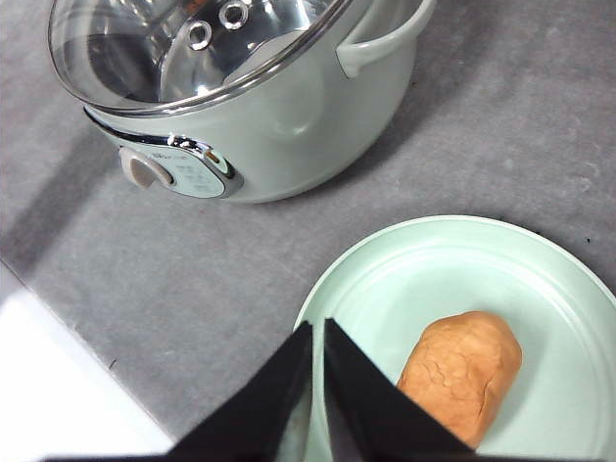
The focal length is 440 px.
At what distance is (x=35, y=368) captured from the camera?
0.382 metres

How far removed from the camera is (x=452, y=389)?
0.214m

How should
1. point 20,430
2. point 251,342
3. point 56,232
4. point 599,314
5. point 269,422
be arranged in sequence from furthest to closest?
point 56,232, point 20,430, point 251,342, point 599,314, point 269,422

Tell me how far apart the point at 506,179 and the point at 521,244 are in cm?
5.9

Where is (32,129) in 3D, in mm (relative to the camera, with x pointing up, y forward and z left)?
(115, 509, 311)

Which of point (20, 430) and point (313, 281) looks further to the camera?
point (20, 430)

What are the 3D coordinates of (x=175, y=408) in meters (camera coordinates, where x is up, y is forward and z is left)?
(-0.129, 0.327, 0.096)

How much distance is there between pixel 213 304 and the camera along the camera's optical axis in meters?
0.348

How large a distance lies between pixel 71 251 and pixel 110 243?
0.143 ft

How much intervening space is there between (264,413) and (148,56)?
37.7cm

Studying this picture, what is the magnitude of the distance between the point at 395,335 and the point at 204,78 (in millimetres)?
274

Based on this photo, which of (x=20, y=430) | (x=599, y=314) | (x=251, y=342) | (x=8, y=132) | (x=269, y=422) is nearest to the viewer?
(x=269, y=422)

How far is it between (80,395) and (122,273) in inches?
3.99

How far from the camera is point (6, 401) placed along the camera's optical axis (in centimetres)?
38.0

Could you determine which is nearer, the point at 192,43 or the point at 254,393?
the point at 254,393

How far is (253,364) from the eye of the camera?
320 mm

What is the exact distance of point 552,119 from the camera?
0.312 m

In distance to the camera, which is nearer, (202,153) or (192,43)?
(202,153)

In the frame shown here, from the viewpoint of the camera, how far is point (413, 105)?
0.355m

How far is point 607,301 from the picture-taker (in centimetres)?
24.0

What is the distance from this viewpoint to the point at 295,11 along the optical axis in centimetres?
38.9

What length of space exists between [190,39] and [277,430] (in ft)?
1.317

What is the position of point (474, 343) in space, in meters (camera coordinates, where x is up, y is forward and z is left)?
(-0.057, 0.224, -0.084)
